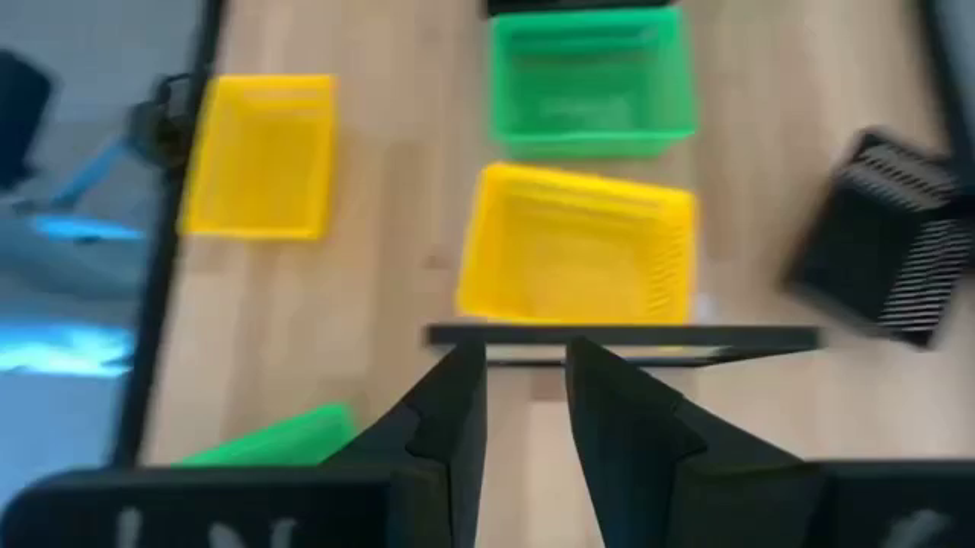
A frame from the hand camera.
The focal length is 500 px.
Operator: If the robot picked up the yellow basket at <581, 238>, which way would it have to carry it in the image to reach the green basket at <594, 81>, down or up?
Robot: Up
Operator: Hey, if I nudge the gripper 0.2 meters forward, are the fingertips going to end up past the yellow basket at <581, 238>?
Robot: No
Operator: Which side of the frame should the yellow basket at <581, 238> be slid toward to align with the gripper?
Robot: Left
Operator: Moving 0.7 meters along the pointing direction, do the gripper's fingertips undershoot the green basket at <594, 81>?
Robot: No
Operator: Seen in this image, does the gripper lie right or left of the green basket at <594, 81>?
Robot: Left
